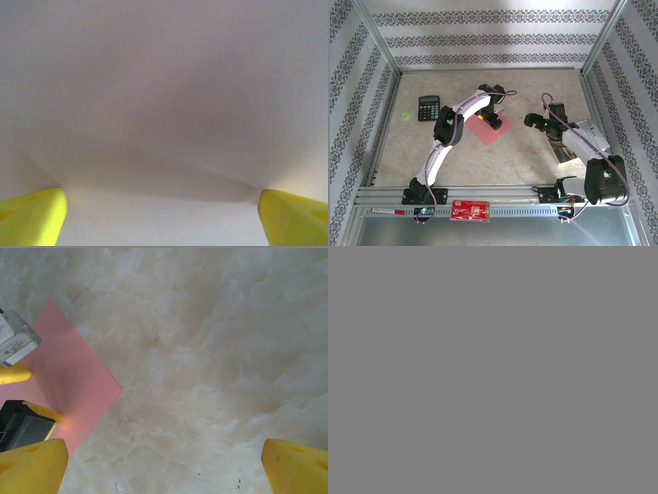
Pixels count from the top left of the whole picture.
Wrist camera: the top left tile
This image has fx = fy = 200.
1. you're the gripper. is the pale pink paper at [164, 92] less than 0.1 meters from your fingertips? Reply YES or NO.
YES.
